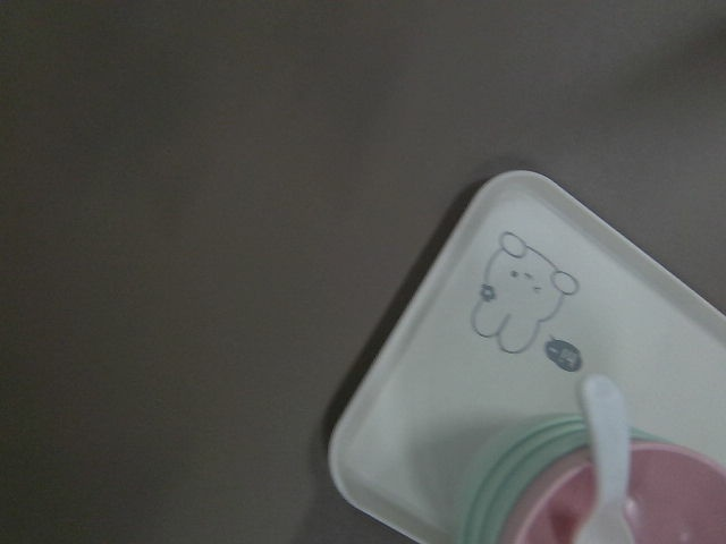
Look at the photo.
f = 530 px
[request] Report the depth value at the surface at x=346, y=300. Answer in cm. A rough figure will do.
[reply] 31
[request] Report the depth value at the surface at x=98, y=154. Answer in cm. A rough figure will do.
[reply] 28
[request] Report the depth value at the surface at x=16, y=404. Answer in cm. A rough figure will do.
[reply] 28
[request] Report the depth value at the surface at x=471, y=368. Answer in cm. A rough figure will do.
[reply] 32
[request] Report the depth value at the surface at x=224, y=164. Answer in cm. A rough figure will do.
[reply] 29
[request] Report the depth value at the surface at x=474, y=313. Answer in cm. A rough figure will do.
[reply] 32
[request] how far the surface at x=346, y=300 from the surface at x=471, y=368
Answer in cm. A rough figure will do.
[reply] 9
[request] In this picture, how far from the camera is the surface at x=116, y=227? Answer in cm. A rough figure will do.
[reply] 29
